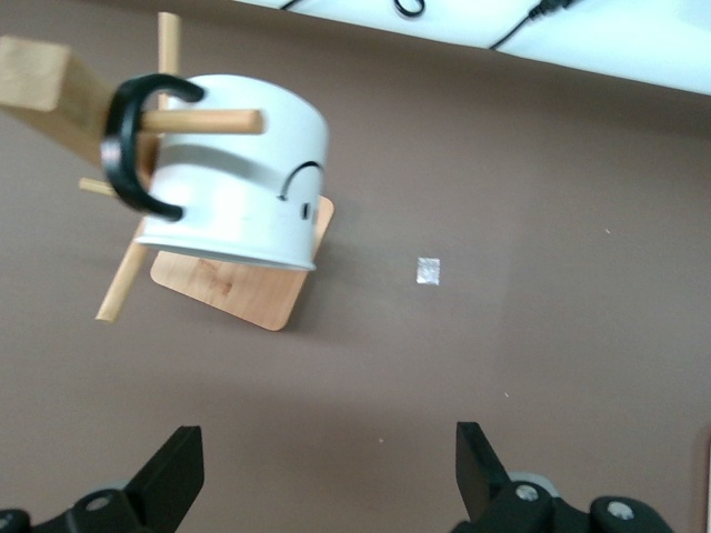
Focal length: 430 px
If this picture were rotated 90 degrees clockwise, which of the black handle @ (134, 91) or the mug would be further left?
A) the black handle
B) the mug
B
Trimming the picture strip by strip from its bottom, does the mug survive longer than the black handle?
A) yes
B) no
B
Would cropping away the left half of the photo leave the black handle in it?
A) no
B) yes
A
